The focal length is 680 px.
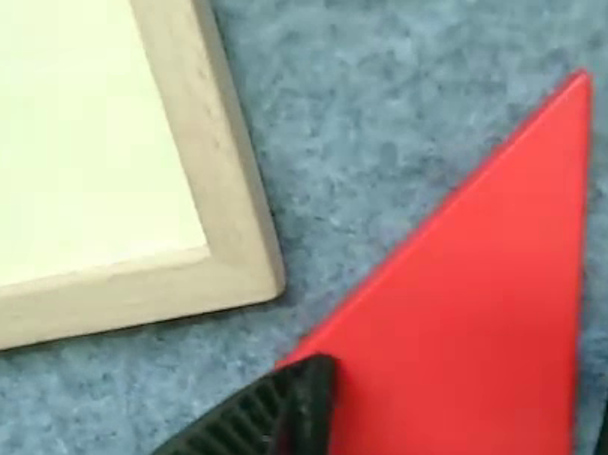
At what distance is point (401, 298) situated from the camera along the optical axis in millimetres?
115

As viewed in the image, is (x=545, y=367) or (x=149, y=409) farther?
(x=149, y=409)

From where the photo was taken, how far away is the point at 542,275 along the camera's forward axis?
10.8cm

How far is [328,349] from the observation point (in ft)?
0.397

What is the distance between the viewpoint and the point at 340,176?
11.6cm

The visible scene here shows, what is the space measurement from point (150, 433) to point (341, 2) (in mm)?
93

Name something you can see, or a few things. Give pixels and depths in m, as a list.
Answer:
- carpet [362, 75]: 0.110 m
- wooden tray [191, 107]: 0.107 m
- red triangle [482, 332]: 0.114 m

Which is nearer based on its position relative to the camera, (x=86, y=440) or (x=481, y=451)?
(x=481, y=451)

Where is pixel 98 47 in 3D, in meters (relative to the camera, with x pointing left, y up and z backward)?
(0.032, 0.029, -0.112)

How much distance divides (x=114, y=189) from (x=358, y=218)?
0.138ft

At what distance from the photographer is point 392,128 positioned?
0.368 ft

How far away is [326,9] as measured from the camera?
107 millimetres

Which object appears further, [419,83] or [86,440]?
[86,440]

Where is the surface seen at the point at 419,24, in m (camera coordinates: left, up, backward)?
(-0.018, 0.032, -0.106)

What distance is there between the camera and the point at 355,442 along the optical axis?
4.94 inches

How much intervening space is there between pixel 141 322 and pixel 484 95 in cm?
7.0

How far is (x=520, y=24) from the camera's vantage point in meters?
0.103

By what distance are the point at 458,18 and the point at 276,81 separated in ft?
0.101
